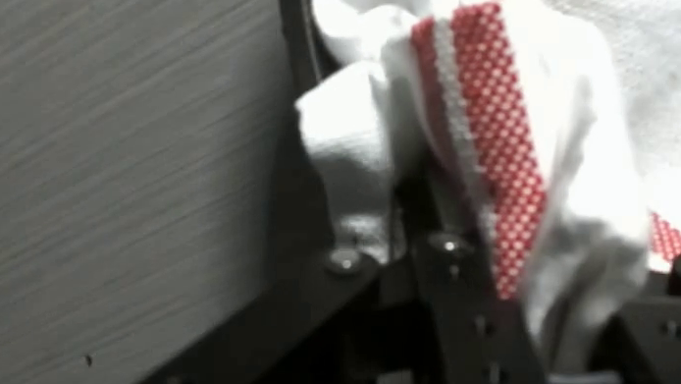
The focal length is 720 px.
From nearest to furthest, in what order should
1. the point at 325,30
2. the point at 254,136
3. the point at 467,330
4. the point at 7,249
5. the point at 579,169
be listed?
the point at 467,330, the point at 579,169, the point at 325,30, the point at 254,136, the point at 7,249

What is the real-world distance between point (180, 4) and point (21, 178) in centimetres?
8.8

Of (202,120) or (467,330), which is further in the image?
(202,120)

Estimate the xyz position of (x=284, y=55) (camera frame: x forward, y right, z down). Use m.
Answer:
(0.221, -0.018, -0.042)

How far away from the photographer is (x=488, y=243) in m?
0.127

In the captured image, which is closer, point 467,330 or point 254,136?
point 467,330

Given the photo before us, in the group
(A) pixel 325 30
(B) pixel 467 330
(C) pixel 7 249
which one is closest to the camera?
(B) pixel 467 330

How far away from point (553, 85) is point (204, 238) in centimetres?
15.4

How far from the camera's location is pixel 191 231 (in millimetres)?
252

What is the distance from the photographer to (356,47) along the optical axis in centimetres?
15.5

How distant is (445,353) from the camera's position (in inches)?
3.76

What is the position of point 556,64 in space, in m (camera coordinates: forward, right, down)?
(0.129, 0.039, -0.023)

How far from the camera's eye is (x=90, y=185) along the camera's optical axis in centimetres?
25.0

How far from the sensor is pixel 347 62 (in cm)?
15.8

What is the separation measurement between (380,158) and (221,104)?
0.097 metres

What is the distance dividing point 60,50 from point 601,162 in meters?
0.179

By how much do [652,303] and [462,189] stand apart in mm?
40

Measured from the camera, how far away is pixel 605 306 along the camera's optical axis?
0.109 metres

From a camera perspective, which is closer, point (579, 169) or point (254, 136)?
point (579, 169)

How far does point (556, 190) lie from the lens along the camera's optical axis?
0.407 ft

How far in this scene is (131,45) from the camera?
22.8 centimetres

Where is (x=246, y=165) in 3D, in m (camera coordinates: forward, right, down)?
(0.239, -0.031, -0.009)

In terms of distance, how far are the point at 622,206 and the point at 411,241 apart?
3.9 centimetres
